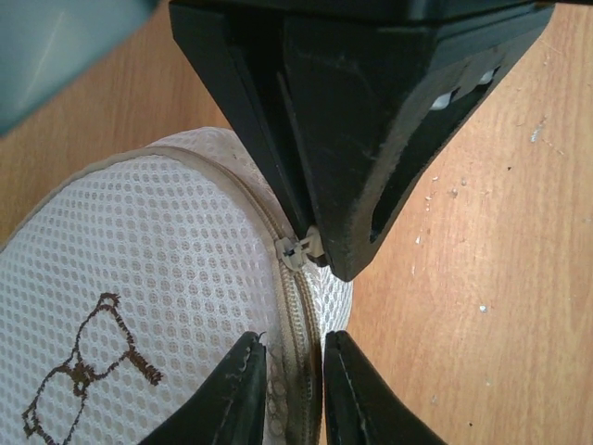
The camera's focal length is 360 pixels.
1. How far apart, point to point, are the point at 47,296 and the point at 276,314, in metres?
Approx. 0.106 metres.
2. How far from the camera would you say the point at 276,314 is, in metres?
Approx. 0.116 metres.
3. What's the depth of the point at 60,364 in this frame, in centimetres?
Approx. 14.9 centimetres.
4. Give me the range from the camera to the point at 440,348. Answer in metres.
Approx. 0.222 metres.
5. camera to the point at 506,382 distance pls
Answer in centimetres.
Approx. 21.9 centimetres.
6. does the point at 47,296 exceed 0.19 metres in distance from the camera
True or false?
False.
